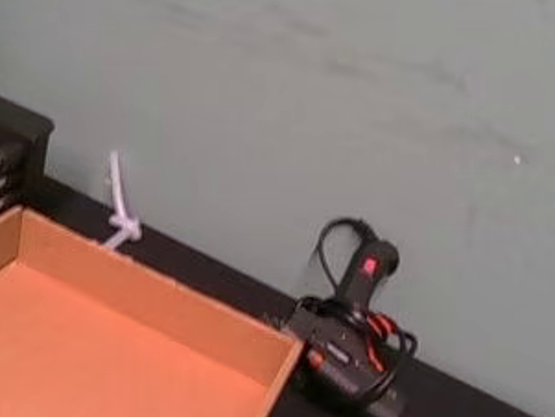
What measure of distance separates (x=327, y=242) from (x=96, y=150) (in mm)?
187

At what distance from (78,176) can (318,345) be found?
0.245m

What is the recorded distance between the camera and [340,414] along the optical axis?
0.436 meters

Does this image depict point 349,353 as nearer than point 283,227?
Yes

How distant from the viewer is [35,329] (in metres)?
0.420

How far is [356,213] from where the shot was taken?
0.490m

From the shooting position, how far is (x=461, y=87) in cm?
43.7

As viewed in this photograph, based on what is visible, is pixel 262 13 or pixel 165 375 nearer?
pixel 165 375

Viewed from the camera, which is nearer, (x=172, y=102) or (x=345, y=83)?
(x=345, y=83)

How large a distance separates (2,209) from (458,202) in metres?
0.284

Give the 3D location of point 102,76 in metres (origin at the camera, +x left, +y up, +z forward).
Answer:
(0.125, 0.094, 0.518)

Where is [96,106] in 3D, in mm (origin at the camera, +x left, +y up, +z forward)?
(132, 74, 529)

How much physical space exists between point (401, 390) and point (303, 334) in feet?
0.218

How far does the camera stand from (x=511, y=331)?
1.589 feet

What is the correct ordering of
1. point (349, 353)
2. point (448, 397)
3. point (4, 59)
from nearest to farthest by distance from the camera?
point (349, 353), point (448, 397), point (4, 59)

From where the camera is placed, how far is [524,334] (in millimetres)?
483

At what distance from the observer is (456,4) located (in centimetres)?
42.1

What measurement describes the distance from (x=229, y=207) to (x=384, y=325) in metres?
0.145

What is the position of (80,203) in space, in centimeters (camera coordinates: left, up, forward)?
(15.0, 0.3, 54.4)

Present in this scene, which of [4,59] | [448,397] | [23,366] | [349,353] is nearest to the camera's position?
[23,366]

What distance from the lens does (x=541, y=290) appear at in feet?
1.531

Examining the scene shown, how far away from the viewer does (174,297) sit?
1.429 feet

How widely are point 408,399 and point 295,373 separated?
6.8 centimetres
